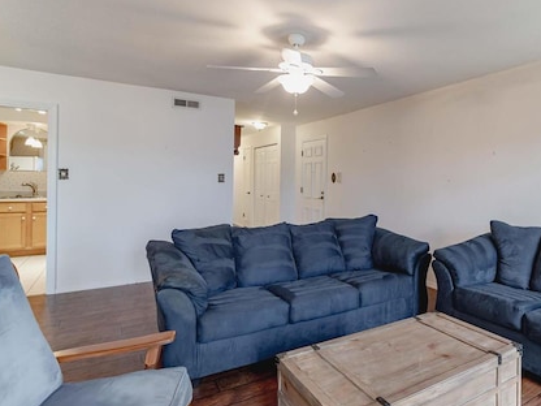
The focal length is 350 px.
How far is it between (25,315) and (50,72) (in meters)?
3.46

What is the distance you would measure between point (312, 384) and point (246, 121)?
5.62m

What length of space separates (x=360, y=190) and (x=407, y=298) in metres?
2.58

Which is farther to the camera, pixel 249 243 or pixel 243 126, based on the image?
pixel 243 126

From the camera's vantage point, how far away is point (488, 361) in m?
1.51

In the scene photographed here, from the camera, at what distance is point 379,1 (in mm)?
2092

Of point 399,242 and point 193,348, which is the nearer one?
point 193,348

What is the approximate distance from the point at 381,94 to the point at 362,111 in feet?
3.05

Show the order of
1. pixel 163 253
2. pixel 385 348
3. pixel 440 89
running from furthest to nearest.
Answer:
pixel 440 89
pixel 163 253
pixel 385 348

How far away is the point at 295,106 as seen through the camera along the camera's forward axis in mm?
5206

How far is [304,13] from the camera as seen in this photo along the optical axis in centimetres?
232

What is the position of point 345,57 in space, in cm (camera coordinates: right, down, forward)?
(70, -133, 305)

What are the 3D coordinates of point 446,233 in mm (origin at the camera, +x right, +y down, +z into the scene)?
(2103, 362, 3849)

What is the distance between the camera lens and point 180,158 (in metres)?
4.78

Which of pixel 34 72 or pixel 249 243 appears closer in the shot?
pixel 249 243

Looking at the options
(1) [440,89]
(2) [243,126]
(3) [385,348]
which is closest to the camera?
(3) [385,348]

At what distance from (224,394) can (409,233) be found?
311 centimetres

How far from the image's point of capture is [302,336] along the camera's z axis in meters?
2.53

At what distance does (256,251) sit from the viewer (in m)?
2.96

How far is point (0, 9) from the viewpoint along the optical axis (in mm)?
2671

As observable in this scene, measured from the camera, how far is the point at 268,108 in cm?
546

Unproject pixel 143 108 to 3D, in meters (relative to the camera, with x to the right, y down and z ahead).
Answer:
(-1.53, -1.19, 4.57)

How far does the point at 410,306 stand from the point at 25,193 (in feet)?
23.4
